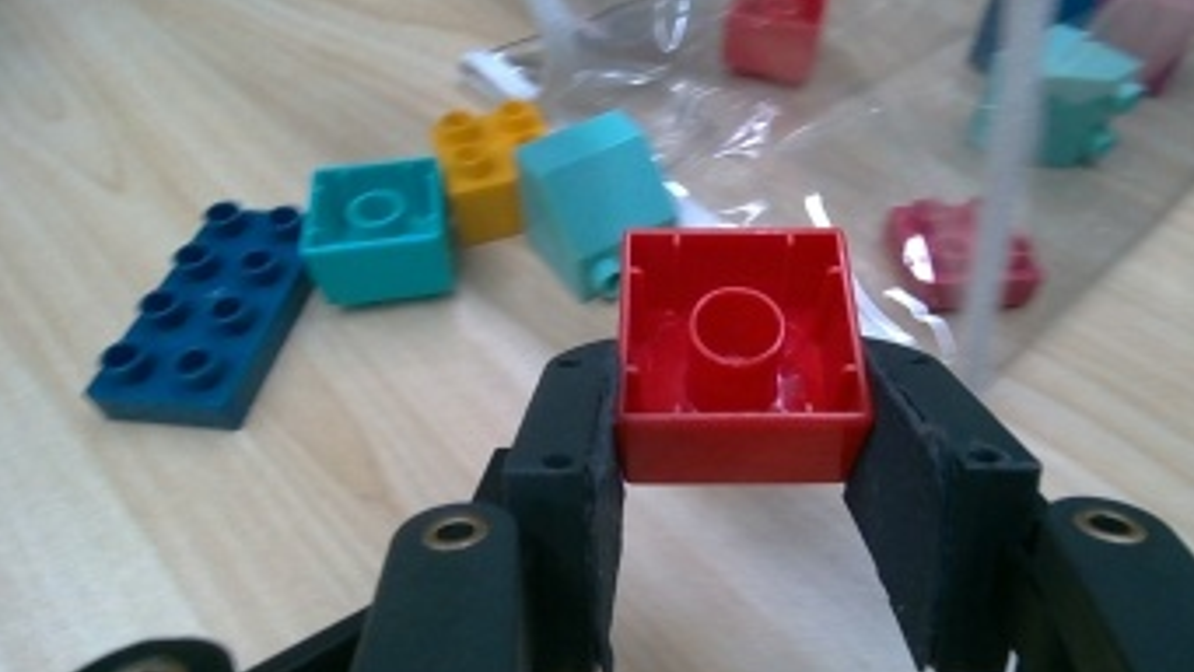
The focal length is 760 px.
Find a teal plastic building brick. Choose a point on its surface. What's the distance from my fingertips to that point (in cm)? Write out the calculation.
Where the fingertips would meet: at (735, 391), depth ~ 11.2 cm
Teal plastic building brick: at (372, 243), depth ~ 17.8 cm
Forward = object depth - fingertip depth = 17.8 - 11.2 = 6.6 cm
Right of the fingertips ~ -7.9 cm
Down from the fingertips ~ -3.1 cm
Distance = sqrt(forward**2 + right**2 + down**2) = sqrt(6.6**2 + (-7.9)**2 + (-3.1)**2) = 10.8 cm
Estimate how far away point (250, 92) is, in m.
0.255
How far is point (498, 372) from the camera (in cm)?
18.4
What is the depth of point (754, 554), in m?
0.156
